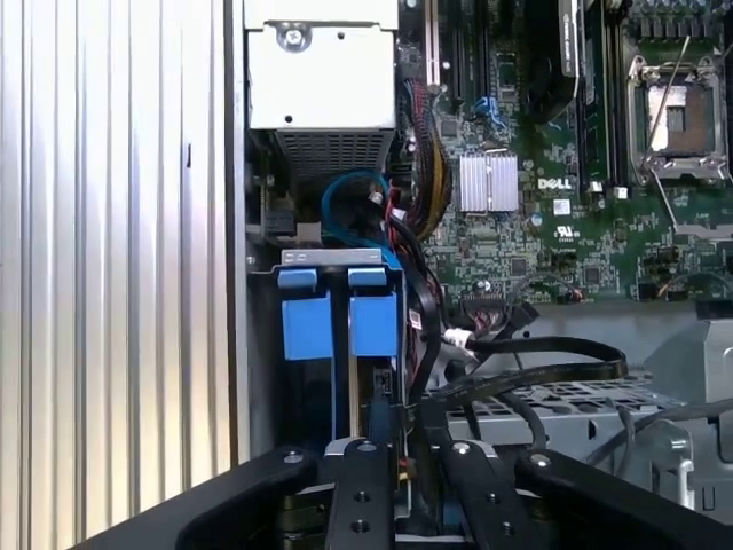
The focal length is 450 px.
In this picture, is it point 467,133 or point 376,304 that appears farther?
point 467,133

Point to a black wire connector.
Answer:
(386,418)

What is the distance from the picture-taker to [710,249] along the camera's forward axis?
0.352m

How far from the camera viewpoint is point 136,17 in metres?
0.351

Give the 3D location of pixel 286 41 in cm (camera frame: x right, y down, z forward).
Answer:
(-3.4, -10.1, 19.1)

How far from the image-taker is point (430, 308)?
23.6 centimetres

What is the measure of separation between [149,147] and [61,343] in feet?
0.536

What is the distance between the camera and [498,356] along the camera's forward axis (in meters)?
0.344

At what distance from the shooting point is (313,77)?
0.626 feet

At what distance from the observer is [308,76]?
19.1 cm

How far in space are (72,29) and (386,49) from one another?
298 millimetres

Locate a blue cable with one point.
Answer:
(326, 209)

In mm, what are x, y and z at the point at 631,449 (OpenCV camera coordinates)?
(140, 90, 237)

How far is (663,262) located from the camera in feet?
1.143

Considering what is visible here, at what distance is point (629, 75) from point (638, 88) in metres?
0.013

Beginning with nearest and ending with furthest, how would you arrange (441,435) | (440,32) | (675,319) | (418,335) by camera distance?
(441,435) → (418,335) → (440,32) → (675,319)

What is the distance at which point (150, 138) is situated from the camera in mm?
349

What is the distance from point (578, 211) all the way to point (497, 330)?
0.369 feet

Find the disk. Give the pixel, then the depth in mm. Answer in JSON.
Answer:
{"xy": [372, 325], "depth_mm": 199}

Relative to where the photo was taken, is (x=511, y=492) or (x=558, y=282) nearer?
(x=511, y=492)
